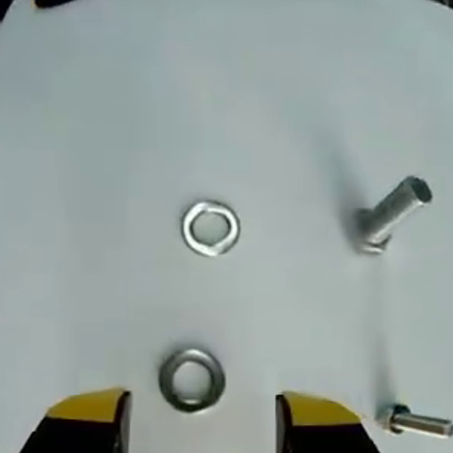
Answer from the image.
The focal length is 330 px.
With the origin at the small washer at 193,355 and x increasing to the left in the image, is the large bolt at 377,224's x coordinate negative or positive?
negative

Sweeping the large bolt at 377,224 farther from the small washer at 193,355: fingers go on which side of the large bolt at 377,224, right or left, in the camera view?
left

